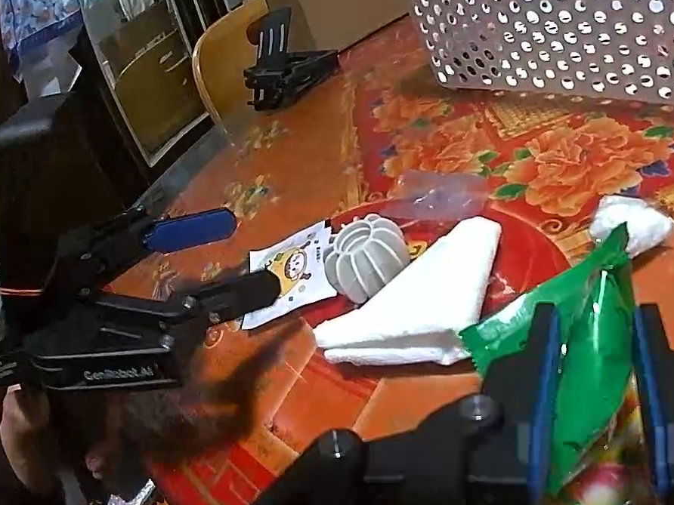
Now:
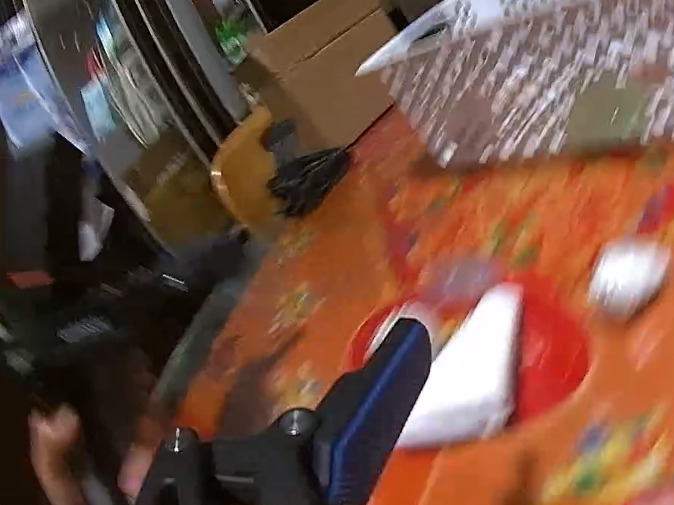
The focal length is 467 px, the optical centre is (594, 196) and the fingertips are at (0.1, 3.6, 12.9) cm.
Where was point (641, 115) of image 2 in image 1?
[657, 79]
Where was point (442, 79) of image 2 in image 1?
out of view
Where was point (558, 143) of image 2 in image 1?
[565, 86]
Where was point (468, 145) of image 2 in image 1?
[470, 68]
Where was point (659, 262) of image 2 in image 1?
[654, 226]
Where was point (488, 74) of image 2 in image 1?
[509, 1]
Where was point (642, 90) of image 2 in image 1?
[663, 54]
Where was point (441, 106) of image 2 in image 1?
[452, 23]
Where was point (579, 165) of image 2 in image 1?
[584, 113]
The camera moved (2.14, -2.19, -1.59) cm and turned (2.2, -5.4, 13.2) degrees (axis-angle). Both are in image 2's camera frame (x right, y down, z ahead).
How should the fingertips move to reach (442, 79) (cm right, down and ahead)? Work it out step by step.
Same point in image 1: out of view, so can't triangulate
Depth by eye ≈ 31.2 cm
Right of the camera ≈ -10.8 cm
Down from the camera ≈ -8.3 cm
Offset = (right, down, depth) − fingertips = (-10.8, -8.3, 31.2) − (0.1, 3.6, 12.9) = (-10.9, -11.9, 18.3) cm
Would the fingertips close on that exact spot? no
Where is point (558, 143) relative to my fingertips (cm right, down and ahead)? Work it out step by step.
Same point in image 1: (565, 86)
Lens distortion: small
Corrected for the turn = (565, 86) rotated by (-2.2, 5.4, -13.2) degrees = (587, 109)
Disparity in y = 109 − 143 = -34 px
Pixels from centre = 109 − 196 = -87 px
Depth = (focal length × move down − pixels from centre × move ahead) ÷ disparity = (467 × (-2.19) − (-87) × (-1.59)) ÷ (-34) = (-1022.73 − 138.33) ÷ (-34) = -1161.06 ÷ (-34) = 34.1 cm
Right of the camera = (x − centre x) × depth ÷ focal length = (558 − 594) × 34.1 ÷ 467 = -2.6 cm
Down from the camera = (y − centre y) × depth ÷ focal length = (143 − 196) × 34.1 ÷ 467 = -3.9 cm
Offset = (right, down, depth) − fingertips = (-2.6, -3.9, 34.1) − (0.1, 3.6, 12.9) = (-2.7, -7.5, 21.2) cm
Would the fingertips close on that exact spot? no
